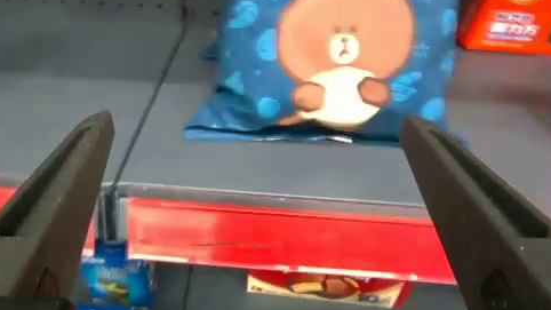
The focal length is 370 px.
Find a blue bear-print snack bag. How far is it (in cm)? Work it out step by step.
Position in the image: (337, 40)
Edges: (220, 33), (454, 36)
Span in the image = sqrt((454 - 220)^2 + (36 - 33)^2) = 234 px
Real span: about 16.4 cm
Distance = focal length * real span / span in the image = 370 * 16.4 / 234 = 25.9 cm
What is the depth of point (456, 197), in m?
0.092
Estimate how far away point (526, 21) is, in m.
0.405
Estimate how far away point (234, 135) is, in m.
0.287
